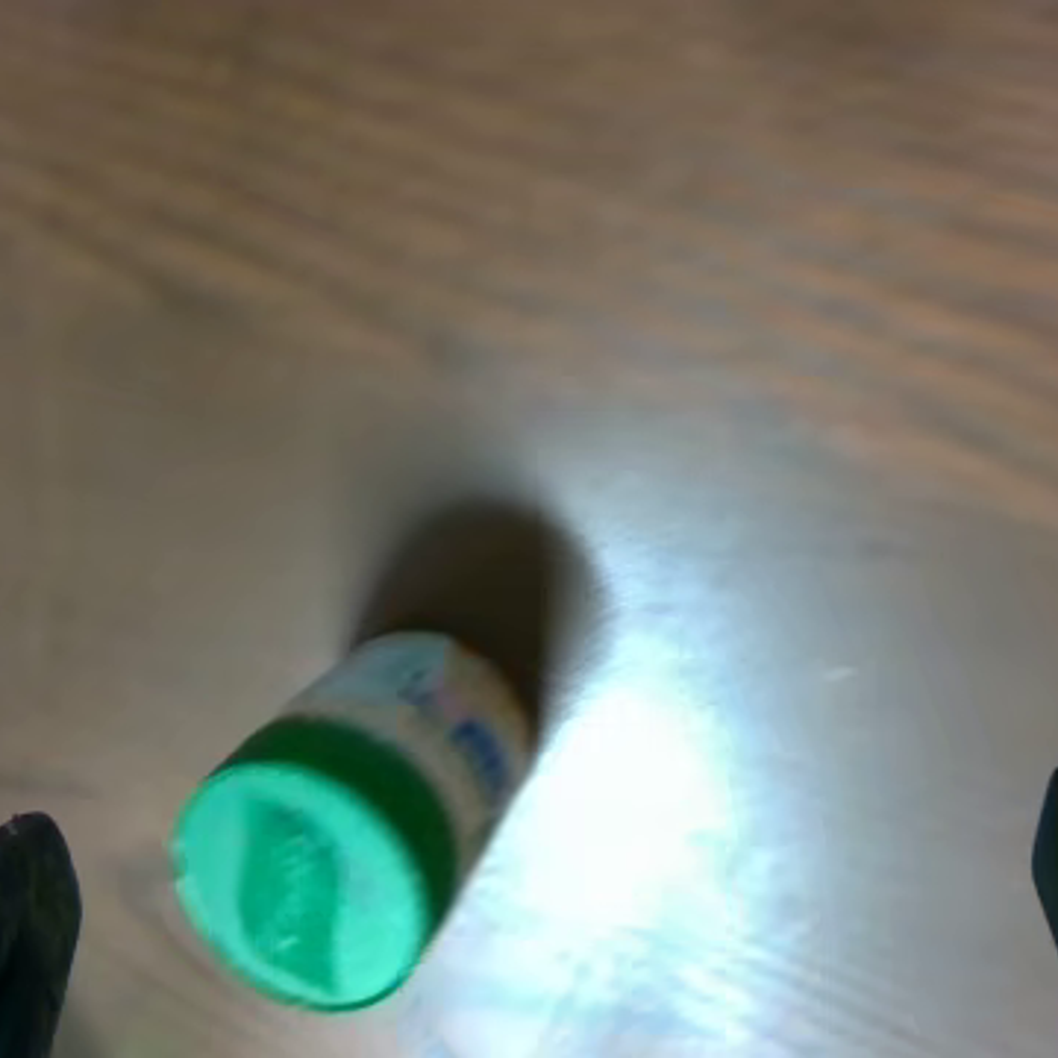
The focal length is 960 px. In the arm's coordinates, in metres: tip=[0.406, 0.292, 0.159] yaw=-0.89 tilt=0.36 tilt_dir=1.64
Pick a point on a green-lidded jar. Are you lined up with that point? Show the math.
Green-lidded jar: at (333, 833)
Going straight down, the gripper lands at: (723, 523)
Gap right in the image ≈ -0.072 m
Gap up in the image ≈ -0.057 m
Image right, in the arm's axes = (cos(yaw), sin(yaw)) = (cos(-0.89), sin(-0.89)) = (0.629, -0.777)
Image up, in the arm's axes = (-sin(yaw), cos(yaw)) = (0.777, 0.629)
Move = gap right × image right + gap up × image up = -0.072 × (0.629, -0.777) + (-0.057) × (0.777, 0.629) = (-0.090, 0.020) m
Goal = tip + move = (0.406, 0.292) + (-0.090, 0.020) = (0.316, 0.312) m
Length of the move = √((-0.090)² + 0.020²) = 0.092 m
Lined up (within 0.02 m)? 0.092 ≥ 0.02, so no
